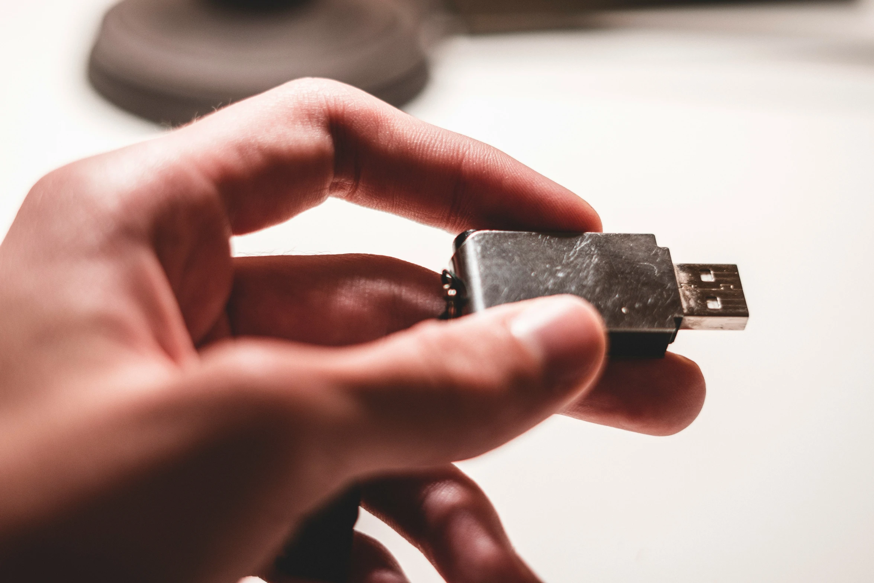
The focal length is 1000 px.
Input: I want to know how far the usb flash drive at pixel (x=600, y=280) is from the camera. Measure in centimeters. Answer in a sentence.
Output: It's 17.1 centimetres away.
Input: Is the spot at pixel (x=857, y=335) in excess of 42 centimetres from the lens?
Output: No
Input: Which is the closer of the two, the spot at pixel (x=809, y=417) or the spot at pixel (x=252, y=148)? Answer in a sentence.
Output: That's the spot at pixel (x=252, y=148).
